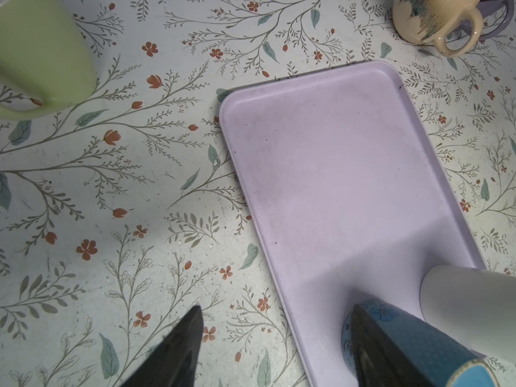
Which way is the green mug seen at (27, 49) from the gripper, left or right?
left
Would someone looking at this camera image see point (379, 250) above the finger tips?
yes
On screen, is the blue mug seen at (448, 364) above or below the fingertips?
below
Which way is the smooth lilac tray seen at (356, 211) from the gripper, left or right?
right
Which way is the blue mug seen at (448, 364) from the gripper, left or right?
right
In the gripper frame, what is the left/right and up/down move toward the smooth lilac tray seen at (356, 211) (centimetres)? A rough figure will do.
10 cm to the right, 5 cm down
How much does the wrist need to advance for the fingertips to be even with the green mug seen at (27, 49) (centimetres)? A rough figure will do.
12 cm
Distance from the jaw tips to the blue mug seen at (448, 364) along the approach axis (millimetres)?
23 mm
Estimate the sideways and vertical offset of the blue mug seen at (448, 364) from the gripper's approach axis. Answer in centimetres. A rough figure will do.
12 cm to the right, 8 cm down
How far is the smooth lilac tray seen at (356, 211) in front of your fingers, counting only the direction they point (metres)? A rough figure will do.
0.17 m
